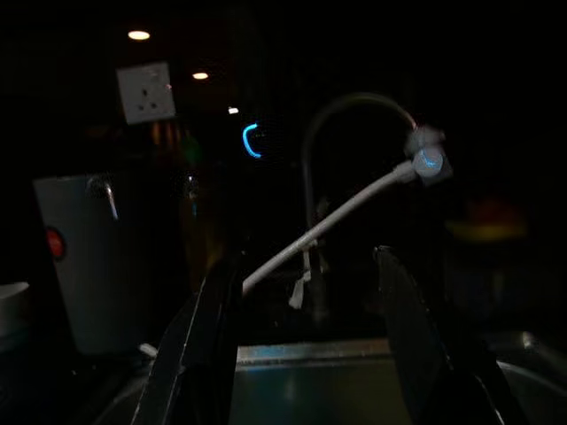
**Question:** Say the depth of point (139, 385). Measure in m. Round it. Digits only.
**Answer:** 0.46

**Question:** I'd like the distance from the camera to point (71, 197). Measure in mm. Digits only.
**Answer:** 443

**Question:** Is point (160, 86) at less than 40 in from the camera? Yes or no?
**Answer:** yes

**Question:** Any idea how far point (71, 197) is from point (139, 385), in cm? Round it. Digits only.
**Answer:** 26

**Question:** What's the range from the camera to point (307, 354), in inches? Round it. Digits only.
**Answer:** 19

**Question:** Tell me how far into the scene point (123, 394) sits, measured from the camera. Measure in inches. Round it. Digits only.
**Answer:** 18

